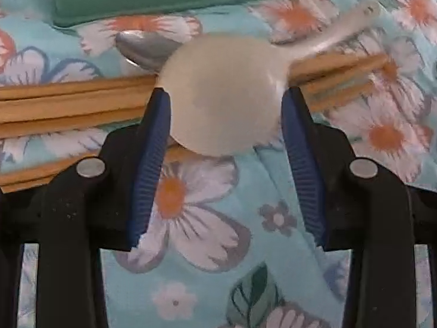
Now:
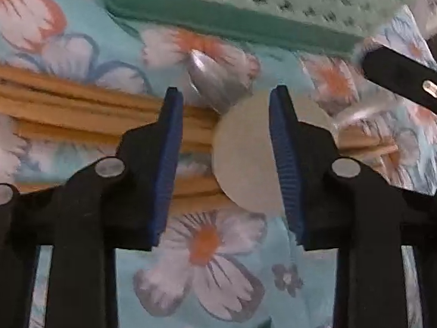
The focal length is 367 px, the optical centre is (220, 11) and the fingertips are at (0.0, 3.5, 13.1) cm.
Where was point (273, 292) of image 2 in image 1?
[262, 235]
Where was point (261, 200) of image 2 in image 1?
[225, 145]
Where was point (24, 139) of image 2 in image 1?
out of view
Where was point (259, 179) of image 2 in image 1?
[220, 127]
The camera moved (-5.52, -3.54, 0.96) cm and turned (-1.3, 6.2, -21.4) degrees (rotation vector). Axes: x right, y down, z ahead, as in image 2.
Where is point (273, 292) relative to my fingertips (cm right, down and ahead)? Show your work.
Match in image 1: (262, 235)
Lens distortion: too large to triangulate
Estimated depth ≈ 12.8 cm
Right of the camera ≈ 2.4 cm
Down from the camera ≈ 12.6 cm
From the fingertips = (right, down, depth) - fingertips = (2.4, 12.6, 12.8) - (0.0, 3.5, 13.1) = (2.4, 9.1, -0.3) cm
Between the fingers? no
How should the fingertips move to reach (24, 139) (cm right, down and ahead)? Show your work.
Match in image 1: out of view, so can't triangulate
Estimated depth ≈ 11.6 cm
Right of the camera ≈ -7.3 cm
Down from the camera ≈ 4.7 cm
From the fingertips = (right, down, depth) - fingertips = (-7.3, 4.7, 11.6) - (0.0, 3.5, 13.1) = (-7.3, 1.2, -1.5) cm
Between the fingers? no
